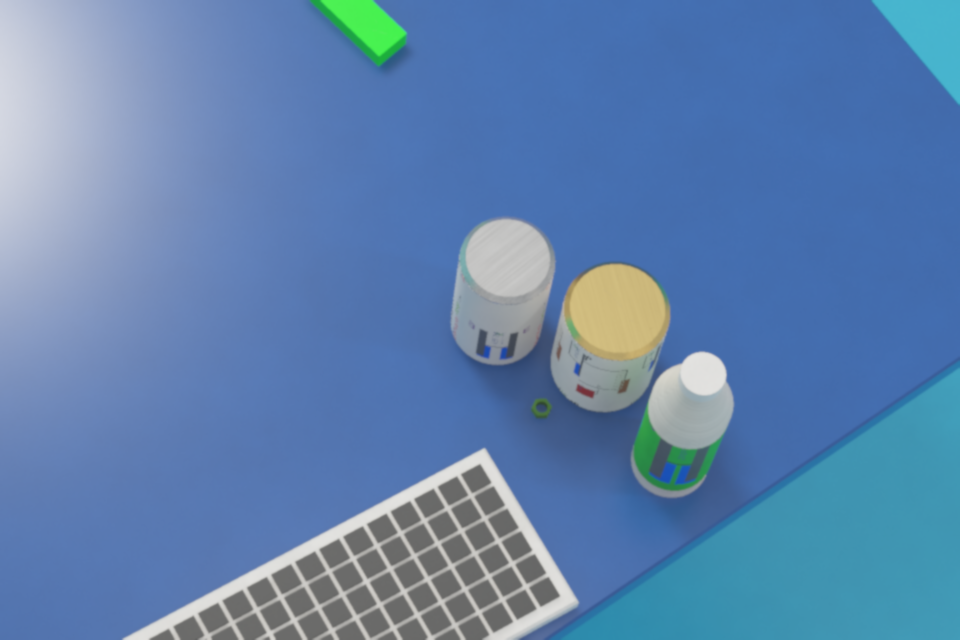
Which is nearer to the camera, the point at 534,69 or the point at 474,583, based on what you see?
the point at 474,583

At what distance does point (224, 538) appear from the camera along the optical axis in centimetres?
191.0

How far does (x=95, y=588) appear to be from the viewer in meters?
1.89

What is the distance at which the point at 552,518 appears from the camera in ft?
6.33

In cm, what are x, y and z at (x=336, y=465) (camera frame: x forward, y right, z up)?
(193.6, -10.2, -10.3)

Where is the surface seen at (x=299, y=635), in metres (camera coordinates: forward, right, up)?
(1.869, -0.124, -0.216)

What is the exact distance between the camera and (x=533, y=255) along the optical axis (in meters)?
1.87

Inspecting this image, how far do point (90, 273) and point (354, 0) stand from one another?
0.29 meters

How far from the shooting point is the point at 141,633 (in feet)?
6.12

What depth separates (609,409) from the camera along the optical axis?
6.415ft

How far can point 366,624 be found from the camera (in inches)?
73.83

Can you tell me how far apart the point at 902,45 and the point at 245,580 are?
25.92 inches

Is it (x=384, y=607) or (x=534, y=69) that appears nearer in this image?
(x=384, y=607)

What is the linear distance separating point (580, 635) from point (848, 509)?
0.30 m

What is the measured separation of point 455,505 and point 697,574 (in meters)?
0.79

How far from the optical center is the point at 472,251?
6.142 ft
